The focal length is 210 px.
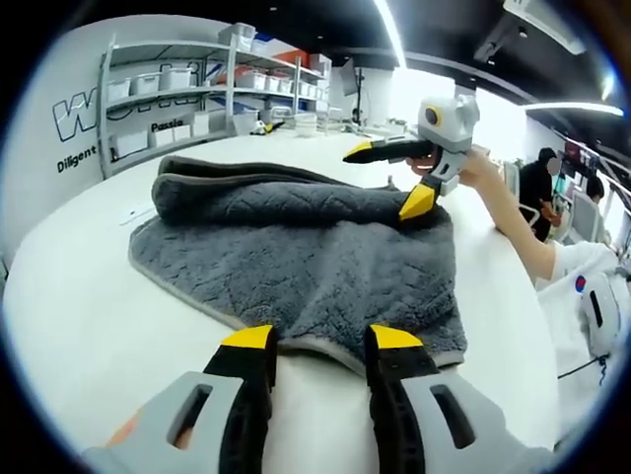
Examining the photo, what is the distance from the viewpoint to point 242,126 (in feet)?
6.616

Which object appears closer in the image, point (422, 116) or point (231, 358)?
point (231, 358)

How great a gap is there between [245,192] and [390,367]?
0.190 m

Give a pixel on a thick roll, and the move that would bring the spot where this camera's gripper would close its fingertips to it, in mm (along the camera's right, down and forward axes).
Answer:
(275,197), offset (-39, -87, 67)

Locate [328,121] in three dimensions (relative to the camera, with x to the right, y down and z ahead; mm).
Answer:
(56, -715, 1170)

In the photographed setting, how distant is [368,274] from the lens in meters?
0.143

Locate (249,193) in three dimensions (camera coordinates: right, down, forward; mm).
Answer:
(-69, -43, 195)

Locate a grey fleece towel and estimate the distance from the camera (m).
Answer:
(306, 247), 0.172 m

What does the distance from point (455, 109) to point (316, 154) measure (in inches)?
18.69

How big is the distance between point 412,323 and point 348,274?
55 mm

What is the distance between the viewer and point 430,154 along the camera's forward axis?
0.254 metres

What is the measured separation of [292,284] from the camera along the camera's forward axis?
0.461 feet

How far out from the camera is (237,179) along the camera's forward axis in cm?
20.0

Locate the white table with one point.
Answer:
(69, 296)

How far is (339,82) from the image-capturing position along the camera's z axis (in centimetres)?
460.2

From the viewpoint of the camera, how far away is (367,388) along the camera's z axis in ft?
0.311

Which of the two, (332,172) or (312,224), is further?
(332,172)

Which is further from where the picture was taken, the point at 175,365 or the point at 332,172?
the point at 332,172

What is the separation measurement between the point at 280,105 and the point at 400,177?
12.641ft

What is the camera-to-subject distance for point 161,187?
172 mm
